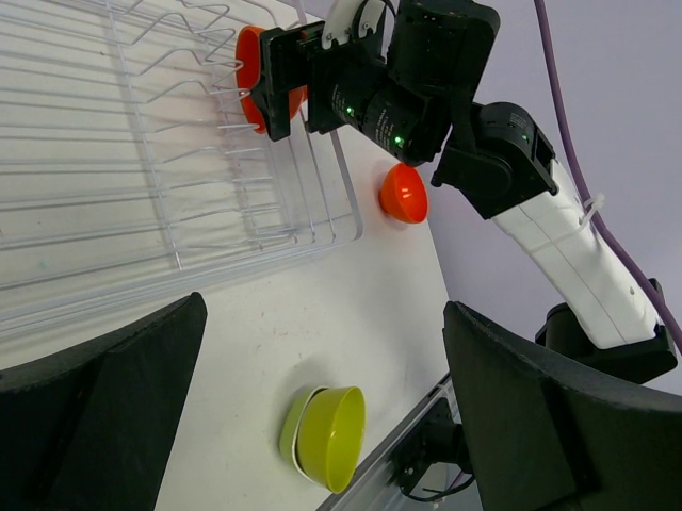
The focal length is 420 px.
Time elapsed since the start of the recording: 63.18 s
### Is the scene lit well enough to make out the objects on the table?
Yes, the lighting is good enough to see the objects clearly.

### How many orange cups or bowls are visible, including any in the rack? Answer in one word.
Two

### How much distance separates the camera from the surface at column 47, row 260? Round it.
13 inches

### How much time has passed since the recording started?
63.18 seconds have passed since the recording started.

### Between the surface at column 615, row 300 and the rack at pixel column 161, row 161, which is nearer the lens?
the surface at column 615, row 300

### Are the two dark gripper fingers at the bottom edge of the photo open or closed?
The gripper fingers are open.

